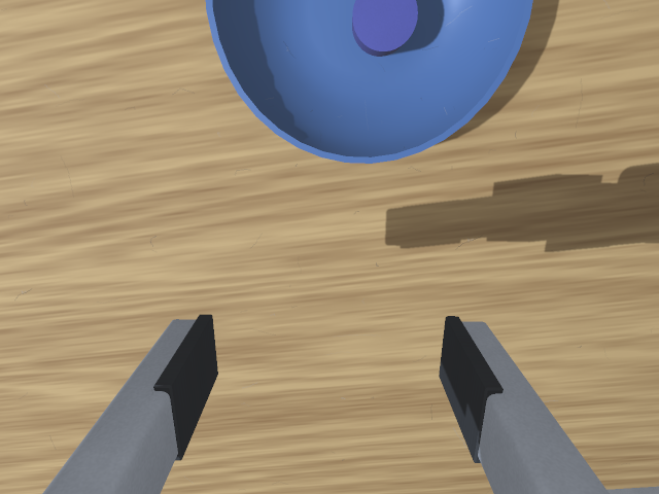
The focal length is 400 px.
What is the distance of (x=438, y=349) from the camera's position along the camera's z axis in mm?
266

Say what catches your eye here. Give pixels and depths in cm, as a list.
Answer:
- cylinder (383, 25): 18.0 cm
- bowl (357, 89): 21.0 cm

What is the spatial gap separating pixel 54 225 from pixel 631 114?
1.102 feet

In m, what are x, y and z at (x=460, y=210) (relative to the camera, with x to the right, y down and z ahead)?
(0.076, -0.021, 0.234)

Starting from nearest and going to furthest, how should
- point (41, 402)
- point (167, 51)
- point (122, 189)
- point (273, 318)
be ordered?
point (167, 51)
point (122, 189)
point (273, 318)
point (41, 402)

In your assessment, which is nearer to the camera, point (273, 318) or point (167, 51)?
point (167, 51)

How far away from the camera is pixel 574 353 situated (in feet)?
0.863

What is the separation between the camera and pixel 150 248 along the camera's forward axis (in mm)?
250

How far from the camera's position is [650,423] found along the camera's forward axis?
0.280 m

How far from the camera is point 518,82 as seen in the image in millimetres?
209

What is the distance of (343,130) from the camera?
0.673ft

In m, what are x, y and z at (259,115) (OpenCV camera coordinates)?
(-0.033, -0.062, 0.189)

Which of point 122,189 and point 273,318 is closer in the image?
point 122,189

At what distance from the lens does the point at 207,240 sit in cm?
24.7

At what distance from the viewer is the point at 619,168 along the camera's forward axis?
0.222 meters

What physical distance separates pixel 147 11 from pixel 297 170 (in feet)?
0.358

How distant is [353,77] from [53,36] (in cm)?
15.9

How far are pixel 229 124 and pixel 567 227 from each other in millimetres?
203
